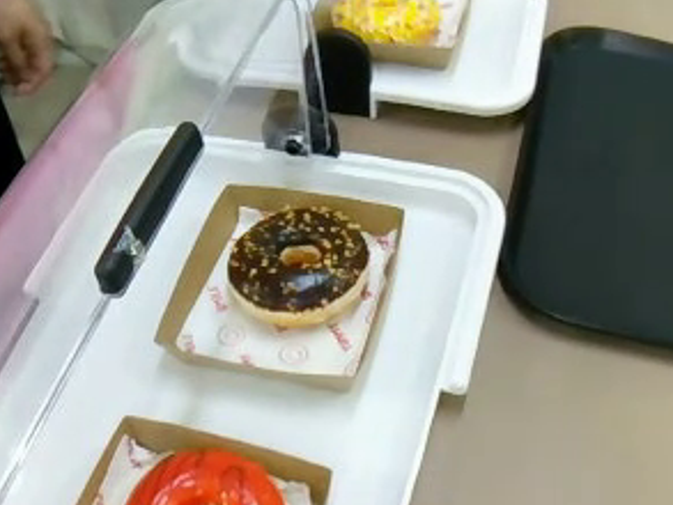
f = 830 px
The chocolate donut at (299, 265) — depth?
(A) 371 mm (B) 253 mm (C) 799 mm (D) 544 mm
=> (D) 544 mm
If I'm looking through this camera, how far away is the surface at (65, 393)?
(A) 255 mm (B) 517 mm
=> (B) 517 mm
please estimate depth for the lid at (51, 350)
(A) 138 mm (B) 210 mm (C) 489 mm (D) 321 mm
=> (D) 321 mm
